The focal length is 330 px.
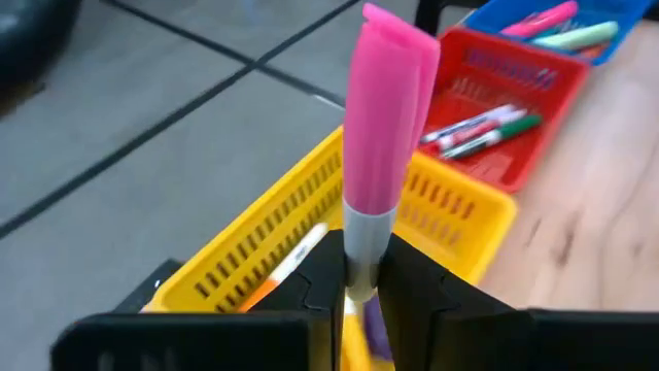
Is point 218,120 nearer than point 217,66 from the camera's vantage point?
Yes

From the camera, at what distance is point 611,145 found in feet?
0.88

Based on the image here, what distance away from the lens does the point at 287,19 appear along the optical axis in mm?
2335

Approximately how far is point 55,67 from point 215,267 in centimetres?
270.0

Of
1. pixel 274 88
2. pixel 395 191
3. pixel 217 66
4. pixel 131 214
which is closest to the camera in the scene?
pixel 395 191

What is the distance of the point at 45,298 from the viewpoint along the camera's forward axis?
111.9cm

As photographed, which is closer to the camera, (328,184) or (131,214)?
(328,184)

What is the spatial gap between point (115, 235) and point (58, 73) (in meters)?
1.48

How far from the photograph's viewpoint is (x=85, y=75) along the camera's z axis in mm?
2017

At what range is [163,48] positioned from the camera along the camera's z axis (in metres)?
2.17

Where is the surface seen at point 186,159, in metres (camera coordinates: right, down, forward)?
(-0.653, -0.133, 1.500)

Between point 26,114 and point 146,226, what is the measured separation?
1211 millimetres

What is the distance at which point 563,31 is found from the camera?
33.0cm

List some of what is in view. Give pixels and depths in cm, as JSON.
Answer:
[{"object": "pink-capped marker", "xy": [383, 134], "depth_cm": 6.3}]

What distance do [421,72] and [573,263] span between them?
0.697 ft

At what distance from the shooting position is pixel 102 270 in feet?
3.84

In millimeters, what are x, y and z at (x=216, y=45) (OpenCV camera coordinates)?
(-745, -925, 2152)

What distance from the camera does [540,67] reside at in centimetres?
26.4
